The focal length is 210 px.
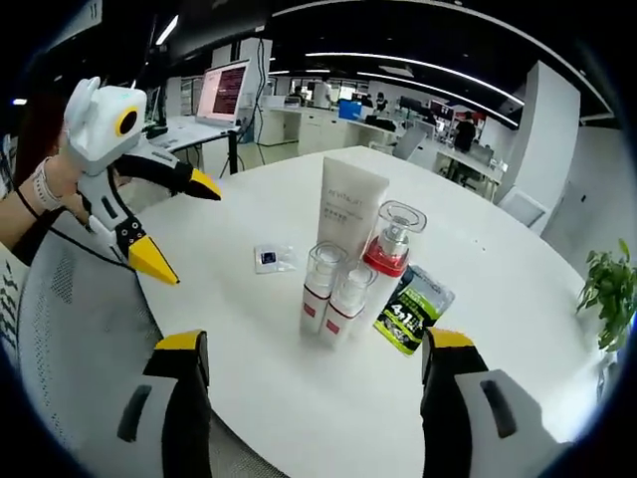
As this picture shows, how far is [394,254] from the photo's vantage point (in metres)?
0.16

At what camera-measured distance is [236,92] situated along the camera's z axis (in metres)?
0.51

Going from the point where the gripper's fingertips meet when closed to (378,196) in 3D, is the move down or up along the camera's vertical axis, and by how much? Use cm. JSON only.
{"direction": "up", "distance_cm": 8.9}

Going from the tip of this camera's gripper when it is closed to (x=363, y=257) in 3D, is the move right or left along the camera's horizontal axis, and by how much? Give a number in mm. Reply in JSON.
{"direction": "right", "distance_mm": 30}

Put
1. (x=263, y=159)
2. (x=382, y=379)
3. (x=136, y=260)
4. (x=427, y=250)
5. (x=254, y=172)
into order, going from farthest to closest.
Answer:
(x=263, y=159) > (x=254, y=172) > (x=427, y=250) > (x=382, y=379) > (x=136, y=260)

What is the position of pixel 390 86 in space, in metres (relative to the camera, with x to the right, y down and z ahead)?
(2.032, -4.160, 4.310)

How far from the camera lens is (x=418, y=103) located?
3.71 meters

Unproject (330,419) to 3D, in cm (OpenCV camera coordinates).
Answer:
(1.6, 18.1, 15.5)

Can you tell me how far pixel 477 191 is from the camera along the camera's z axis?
2.39 meters

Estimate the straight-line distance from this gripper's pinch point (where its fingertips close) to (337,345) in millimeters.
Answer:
106

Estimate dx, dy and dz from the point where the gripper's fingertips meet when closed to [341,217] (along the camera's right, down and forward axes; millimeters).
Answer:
(12, -75, 53)

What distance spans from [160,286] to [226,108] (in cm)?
58.9

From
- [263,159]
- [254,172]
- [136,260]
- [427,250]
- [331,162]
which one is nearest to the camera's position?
[136,260]

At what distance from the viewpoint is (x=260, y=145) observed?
3.33m

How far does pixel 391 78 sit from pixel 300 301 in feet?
20.49

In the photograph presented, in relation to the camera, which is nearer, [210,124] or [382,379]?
[382,379]

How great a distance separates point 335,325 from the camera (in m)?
0.19

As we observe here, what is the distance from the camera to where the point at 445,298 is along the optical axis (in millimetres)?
295

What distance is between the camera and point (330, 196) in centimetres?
18.0

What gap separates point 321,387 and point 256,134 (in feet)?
12.61

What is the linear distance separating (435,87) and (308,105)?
3.38 m

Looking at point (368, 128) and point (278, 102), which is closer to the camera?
point (368, 128)

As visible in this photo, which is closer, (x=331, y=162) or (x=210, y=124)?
(x=331, y=162)

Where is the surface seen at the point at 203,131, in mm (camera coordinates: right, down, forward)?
(-360, -349, 546)

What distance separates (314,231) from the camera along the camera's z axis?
40.1 cm

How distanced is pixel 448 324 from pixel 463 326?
3.2 centimetres

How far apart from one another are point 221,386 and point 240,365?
0.113ft
